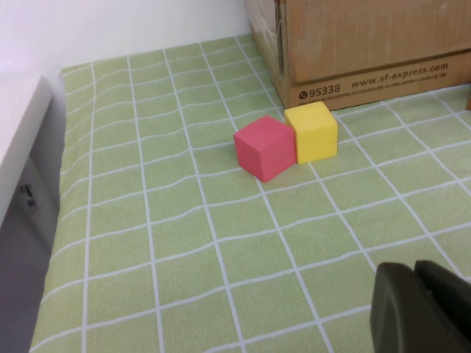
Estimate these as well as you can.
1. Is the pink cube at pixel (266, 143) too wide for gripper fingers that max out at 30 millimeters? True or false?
true
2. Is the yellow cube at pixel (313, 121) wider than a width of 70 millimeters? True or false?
false
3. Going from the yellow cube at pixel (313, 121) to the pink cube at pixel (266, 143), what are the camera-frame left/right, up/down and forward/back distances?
left: 42 millimeters / down: 21 millimeters / back: 15 millimeters
